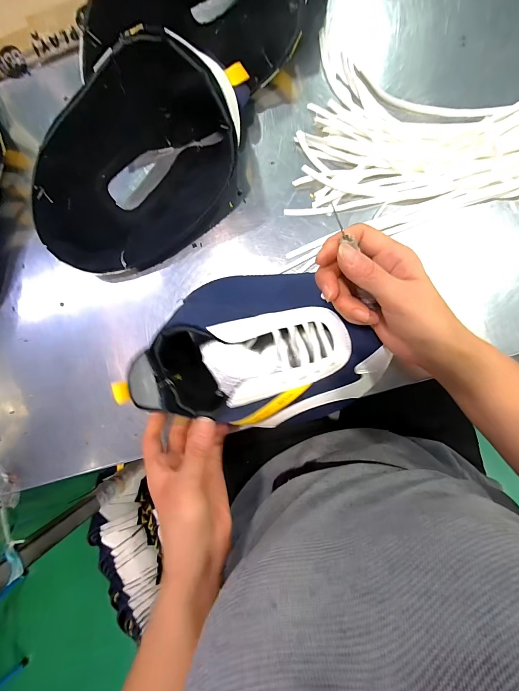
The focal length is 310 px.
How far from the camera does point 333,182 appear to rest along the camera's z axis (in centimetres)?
33.0

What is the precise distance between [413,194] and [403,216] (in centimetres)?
2.2

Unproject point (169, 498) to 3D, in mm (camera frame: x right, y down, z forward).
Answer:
(-73, 125, 255)

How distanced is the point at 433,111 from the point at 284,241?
8.14 inches

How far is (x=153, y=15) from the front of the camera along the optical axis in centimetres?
31.6

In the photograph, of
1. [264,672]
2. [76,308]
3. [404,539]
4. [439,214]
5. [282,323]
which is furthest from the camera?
[76,308]

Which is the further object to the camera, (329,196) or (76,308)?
(76,308)

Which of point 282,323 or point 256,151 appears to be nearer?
point 282,323

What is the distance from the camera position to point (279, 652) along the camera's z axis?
15.4 cm

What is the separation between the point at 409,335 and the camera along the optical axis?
237 millimetres

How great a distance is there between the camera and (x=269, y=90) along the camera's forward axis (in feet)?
1.176

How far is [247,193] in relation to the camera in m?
0.347

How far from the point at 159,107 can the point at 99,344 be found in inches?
10.43

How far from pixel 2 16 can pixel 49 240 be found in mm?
306

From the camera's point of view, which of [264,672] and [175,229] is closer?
[264,672]

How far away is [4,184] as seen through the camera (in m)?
0.384

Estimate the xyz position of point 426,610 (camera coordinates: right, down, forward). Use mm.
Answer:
(79, 126, 149)

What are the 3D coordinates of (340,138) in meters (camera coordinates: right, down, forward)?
(0.086, -0.220, 0.331)

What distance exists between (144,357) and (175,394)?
4.3 centimetres

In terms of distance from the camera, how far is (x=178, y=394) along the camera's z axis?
0.933 feet

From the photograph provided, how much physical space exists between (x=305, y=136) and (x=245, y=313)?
209 millimetres

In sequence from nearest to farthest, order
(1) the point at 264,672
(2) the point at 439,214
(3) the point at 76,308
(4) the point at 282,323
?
(1) the point at 264,672, (4) the point at 282,323, (2) the point at 439,214, (3) the point at 76,308

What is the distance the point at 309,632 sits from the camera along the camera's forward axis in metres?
0.156
